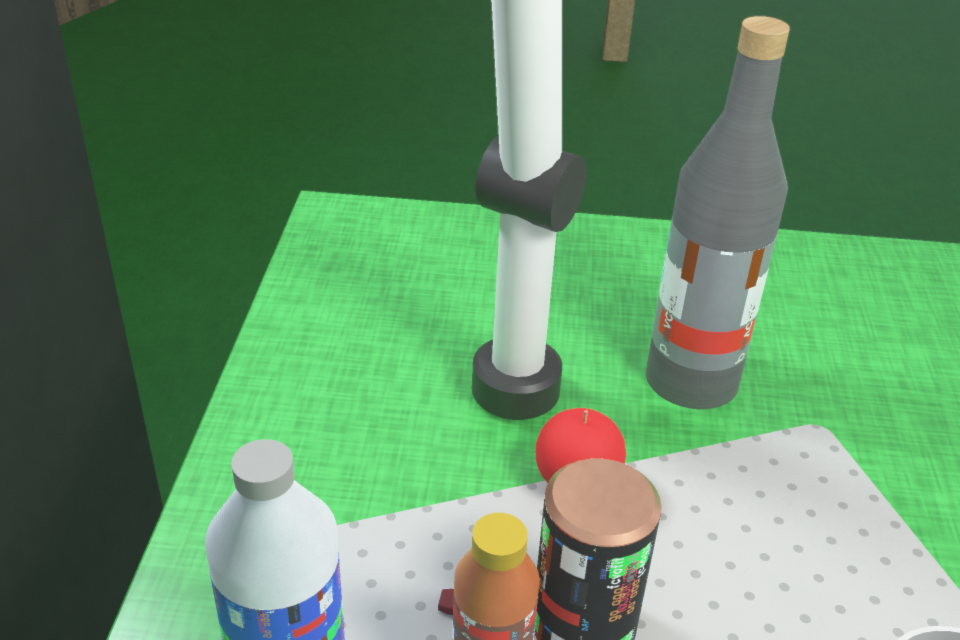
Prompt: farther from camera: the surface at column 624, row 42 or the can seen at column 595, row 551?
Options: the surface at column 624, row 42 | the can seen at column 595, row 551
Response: the surface at column 624, row 42

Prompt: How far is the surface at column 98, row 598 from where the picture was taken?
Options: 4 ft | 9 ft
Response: 4 ft

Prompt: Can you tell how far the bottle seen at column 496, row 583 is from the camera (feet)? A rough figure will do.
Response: 2 ft

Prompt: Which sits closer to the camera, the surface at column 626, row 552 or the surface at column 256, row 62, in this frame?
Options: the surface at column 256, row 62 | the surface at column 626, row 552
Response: the surface at column 626, row 552

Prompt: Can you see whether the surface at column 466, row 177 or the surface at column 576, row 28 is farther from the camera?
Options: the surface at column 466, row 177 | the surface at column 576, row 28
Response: the surface at column 576, row 28

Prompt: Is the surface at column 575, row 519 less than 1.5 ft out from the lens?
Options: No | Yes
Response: No

